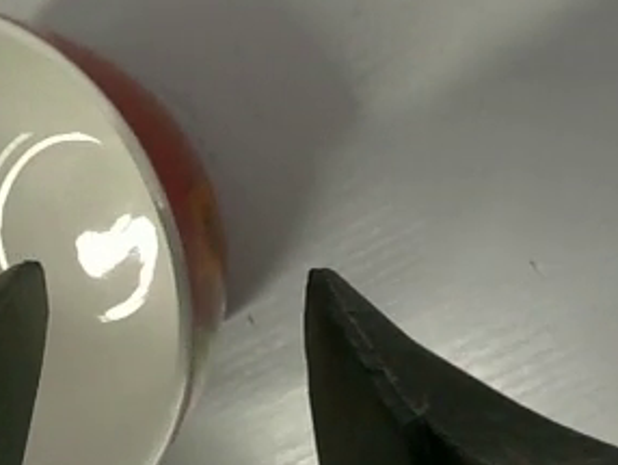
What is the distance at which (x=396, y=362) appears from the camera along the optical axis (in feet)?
0.330

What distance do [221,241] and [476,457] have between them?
0.141m

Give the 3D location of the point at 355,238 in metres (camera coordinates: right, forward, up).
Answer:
(0.010, 0.204, -0.001)

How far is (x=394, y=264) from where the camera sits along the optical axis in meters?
0.203

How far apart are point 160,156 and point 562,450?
0.108m

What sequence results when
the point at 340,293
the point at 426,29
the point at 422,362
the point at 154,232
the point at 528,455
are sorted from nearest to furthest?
the point at 528,455 < the point at 422,362 < the point at 340,293 < the point at 426,29 < the point at 154,232

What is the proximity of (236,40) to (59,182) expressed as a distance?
0.064 meters

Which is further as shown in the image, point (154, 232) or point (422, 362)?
point (154, 232)

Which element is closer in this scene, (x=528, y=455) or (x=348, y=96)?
(x=528, y=455)

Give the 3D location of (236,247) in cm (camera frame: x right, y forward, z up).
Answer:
(-1.9, 21.4, -0.4)

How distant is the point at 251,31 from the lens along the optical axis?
20.0 centimetres

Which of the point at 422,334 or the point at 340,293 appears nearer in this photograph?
the point at 340,293

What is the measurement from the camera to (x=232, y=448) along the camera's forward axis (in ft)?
0.749

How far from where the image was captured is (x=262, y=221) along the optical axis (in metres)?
0.211

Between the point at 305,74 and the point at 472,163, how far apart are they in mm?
43

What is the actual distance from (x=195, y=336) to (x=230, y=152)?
66mm

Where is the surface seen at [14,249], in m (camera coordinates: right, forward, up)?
(-0.082, 0.228, -0.005)

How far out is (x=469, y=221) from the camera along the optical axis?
19.5 cm

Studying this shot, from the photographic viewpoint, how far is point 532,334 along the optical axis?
198 millimetres

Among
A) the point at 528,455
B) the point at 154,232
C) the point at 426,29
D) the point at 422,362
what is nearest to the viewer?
the point at 528,455

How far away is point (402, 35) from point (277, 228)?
2.16 inches

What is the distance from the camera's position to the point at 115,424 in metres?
0.189

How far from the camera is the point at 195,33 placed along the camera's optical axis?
20.4cm
